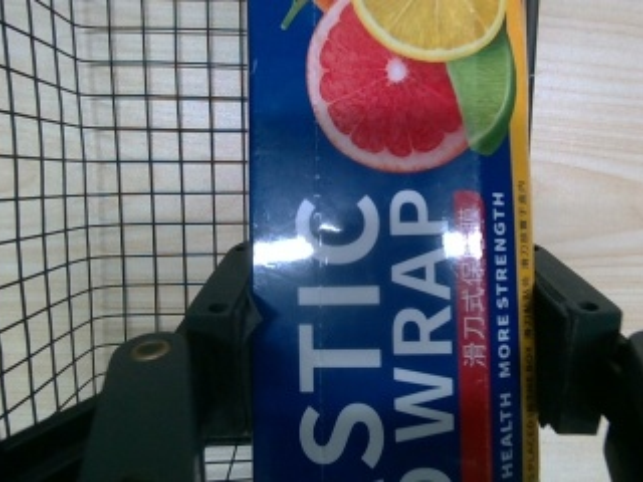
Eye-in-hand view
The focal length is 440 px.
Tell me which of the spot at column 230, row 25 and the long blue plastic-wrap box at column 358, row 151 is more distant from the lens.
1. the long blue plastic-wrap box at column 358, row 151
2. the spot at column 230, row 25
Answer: 2
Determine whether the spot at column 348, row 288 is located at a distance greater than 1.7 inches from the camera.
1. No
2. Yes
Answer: 2
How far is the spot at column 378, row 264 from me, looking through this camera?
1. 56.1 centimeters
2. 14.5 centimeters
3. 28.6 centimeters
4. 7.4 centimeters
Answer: 4
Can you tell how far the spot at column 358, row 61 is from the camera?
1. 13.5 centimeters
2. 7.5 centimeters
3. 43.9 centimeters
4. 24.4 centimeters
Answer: 2
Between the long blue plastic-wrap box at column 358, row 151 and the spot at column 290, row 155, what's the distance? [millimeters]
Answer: 12 millimeters
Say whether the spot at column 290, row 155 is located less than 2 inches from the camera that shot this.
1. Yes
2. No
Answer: 2
